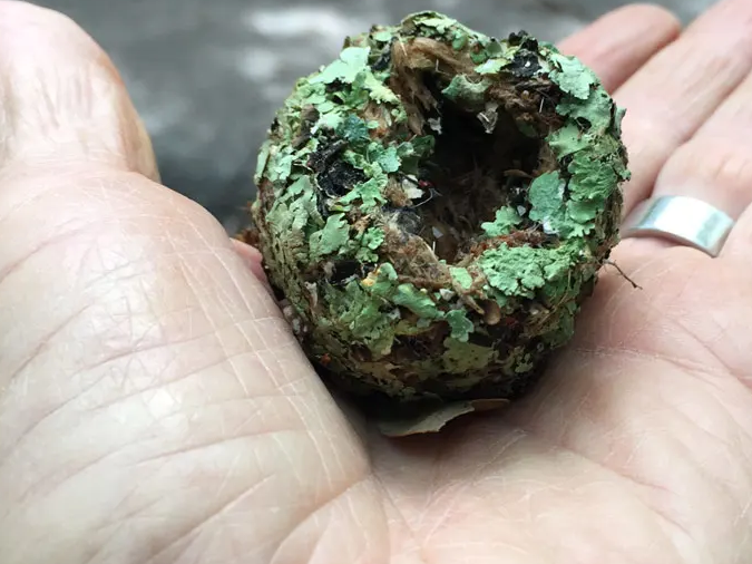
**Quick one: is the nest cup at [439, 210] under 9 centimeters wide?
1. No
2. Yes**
2

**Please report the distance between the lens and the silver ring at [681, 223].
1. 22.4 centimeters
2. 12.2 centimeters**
1

